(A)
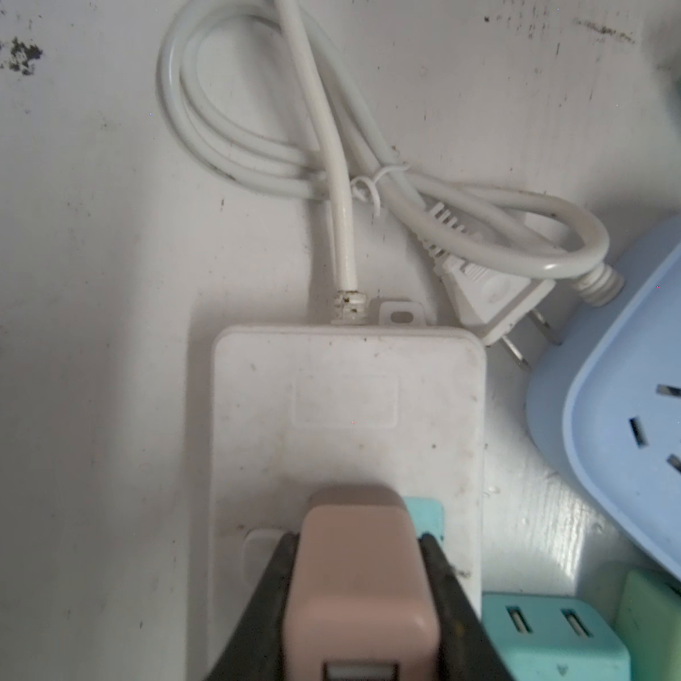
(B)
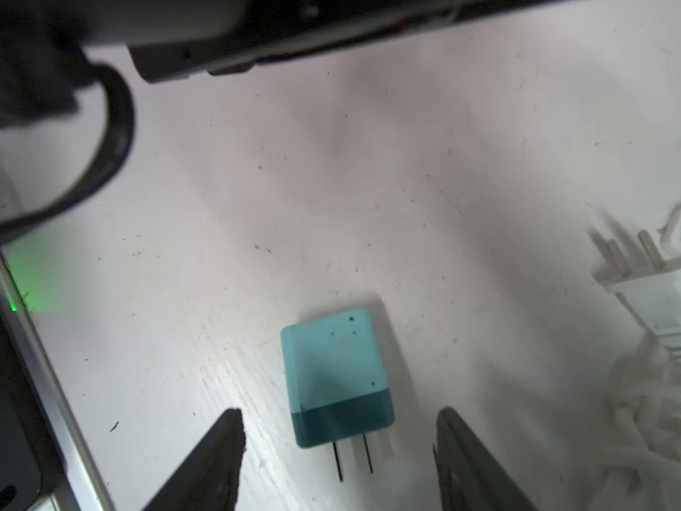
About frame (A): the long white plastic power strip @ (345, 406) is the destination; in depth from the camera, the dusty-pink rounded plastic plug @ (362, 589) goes farther
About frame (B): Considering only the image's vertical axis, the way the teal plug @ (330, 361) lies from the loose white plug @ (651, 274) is down.
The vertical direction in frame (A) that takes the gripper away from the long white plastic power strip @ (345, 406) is down.
